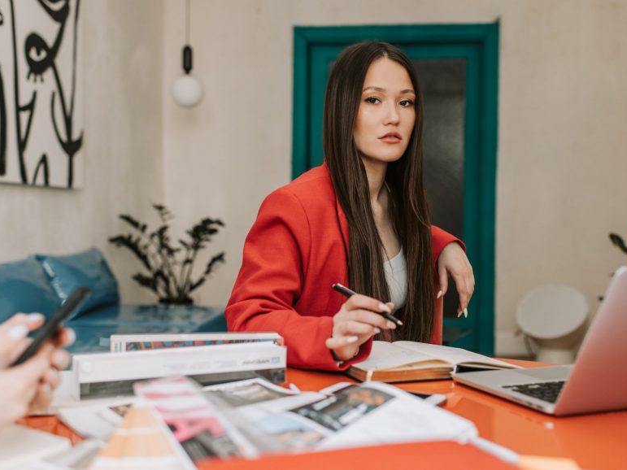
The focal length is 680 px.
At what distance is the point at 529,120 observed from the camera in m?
4.54

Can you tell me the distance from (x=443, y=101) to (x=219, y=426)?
14.1 ft

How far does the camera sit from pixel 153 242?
446 cm

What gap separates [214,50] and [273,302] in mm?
3823

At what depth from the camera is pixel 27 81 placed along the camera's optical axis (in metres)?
3.05

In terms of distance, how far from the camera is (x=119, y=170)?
4.11m

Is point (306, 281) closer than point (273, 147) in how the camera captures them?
Yes

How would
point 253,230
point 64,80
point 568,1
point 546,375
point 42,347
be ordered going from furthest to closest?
1. point 568,1
2. point 64,80
3. point 253,230
4. point 546,375
5. point 42,347

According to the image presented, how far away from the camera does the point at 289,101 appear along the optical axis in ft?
15.6

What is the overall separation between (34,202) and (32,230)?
0.46 ft

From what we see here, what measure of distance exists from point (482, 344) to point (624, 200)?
4.42 feet

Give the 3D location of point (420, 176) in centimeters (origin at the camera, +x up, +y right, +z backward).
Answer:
(15, 27, -169)

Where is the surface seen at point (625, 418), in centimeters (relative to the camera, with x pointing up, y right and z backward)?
(-24, 41, -89)

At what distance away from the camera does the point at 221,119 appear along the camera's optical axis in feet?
15.8

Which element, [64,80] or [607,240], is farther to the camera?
[607,240]

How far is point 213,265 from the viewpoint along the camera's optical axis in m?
4.79

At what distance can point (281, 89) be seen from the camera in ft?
15.6

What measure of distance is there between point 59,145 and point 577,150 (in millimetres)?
3248

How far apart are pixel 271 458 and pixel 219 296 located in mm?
4216

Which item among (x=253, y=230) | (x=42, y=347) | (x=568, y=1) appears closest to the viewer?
(x=42, y=347)

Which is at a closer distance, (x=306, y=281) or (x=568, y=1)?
(x=306, y=281)

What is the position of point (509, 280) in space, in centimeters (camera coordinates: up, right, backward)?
(-31, 133, -457)

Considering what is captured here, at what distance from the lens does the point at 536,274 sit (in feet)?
14.9
